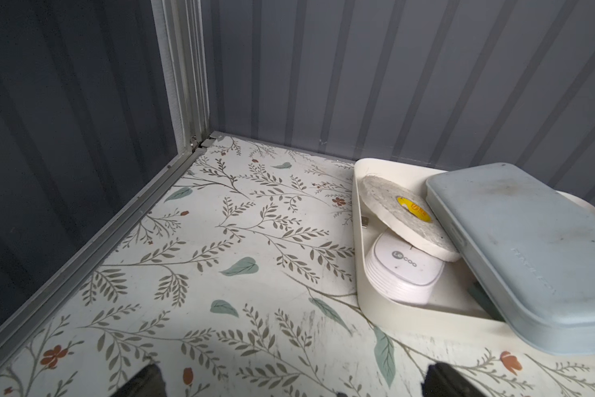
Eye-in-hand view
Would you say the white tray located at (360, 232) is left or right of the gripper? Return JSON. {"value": "right"}
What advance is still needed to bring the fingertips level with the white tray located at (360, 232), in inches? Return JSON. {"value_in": 5.3}
